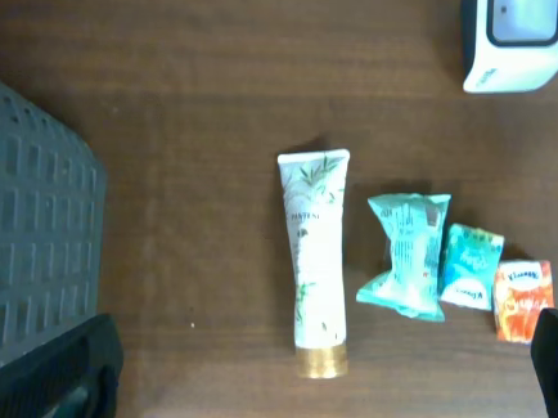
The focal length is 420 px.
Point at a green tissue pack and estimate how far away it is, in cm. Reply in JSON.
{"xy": [473, 245], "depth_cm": 40.4}
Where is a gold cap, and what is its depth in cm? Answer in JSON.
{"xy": [322, 362], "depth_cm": 37.7}
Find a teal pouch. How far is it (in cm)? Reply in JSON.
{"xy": [401, 290], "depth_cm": 38.4}
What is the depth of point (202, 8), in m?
0.464
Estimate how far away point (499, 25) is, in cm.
39.3
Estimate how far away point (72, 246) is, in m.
0.368
